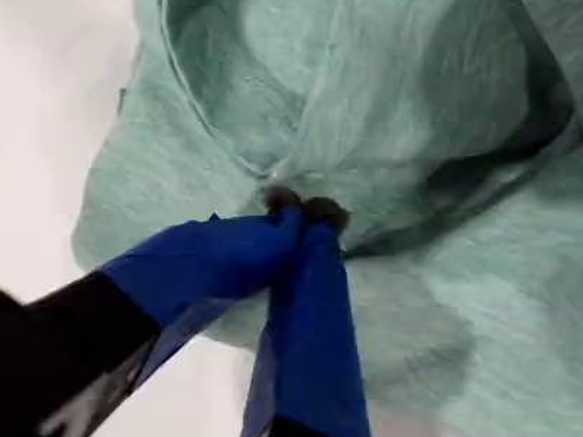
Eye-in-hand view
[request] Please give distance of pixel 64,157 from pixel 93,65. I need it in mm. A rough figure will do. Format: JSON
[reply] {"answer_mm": 39}
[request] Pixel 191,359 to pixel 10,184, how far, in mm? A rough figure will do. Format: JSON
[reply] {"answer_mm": 122}
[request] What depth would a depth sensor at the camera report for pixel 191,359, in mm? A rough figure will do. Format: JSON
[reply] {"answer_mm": 256}
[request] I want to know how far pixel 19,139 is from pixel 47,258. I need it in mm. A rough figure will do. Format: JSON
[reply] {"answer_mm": 53}
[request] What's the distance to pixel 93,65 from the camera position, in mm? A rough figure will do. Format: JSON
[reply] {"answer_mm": 292}
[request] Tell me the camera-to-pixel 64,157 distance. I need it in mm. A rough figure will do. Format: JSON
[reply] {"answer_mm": 298}
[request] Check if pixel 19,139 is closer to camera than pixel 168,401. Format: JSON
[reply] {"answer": false}
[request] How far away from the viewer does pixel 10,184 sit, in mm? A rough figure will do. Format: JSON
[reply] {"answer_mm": 311}
